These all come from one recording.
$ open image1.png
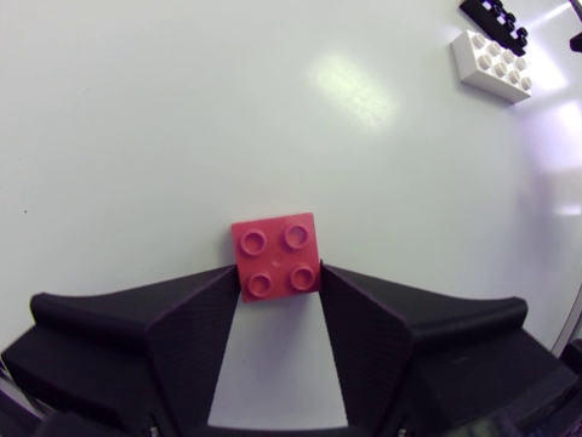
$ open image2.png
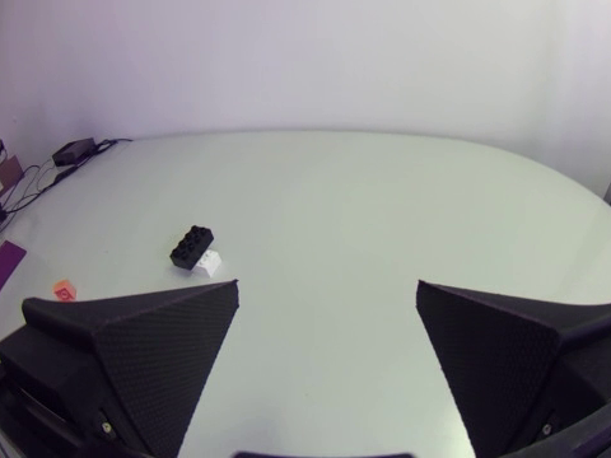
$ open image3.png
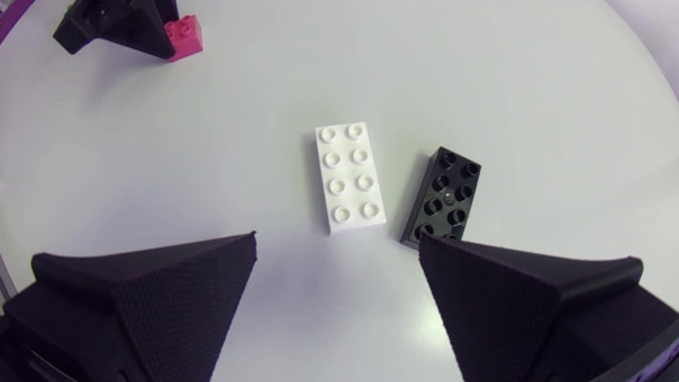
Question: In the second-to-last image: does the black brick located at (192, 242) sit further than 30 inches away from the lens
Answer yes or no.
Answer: no

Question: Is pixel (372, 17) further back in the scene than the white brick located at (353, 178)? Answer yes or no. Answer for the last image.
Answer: yes

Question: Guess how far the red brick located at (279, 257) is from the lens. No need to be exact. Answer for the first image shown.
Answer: 4 inches

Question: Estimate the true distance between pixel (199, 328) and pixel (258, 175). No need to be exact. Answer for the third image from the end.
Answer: 3 inches

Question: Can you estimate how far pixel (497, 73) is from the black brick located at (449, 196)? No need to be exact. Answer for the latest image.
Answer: 6 inches

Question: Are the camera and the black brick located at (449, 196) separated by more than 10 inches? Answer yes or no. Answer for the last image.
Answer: no

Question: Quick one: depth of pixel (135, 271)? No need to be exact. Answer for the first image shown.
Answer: 4 inches

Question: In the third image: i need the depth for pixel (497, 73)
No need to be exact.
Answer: 9 inches

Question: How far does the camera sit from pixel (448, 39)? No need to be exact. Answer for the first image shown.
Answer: 5 inches

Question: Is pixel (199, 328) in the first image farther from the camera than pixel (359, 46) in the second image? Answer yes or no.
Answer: no

